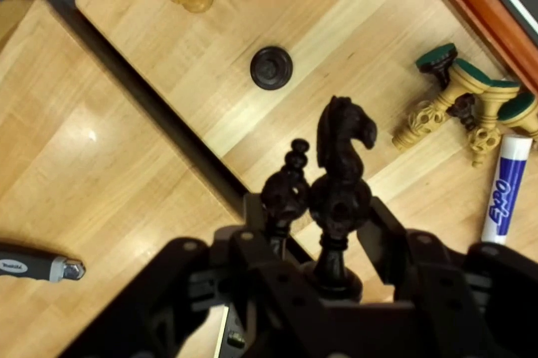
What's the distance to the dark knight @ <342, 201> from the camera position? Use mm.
Maybe 141 mm.

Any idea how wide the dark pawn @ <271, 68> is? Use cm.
About 3.6 cm.

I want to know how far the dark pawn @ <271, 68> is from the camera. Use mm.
Depth: 308 mm.

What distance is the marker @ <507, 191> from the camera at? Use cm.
Around 28.9 cm.

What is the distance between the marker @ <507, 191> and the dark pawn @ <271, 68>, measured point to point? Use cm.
21.3 cm or so.

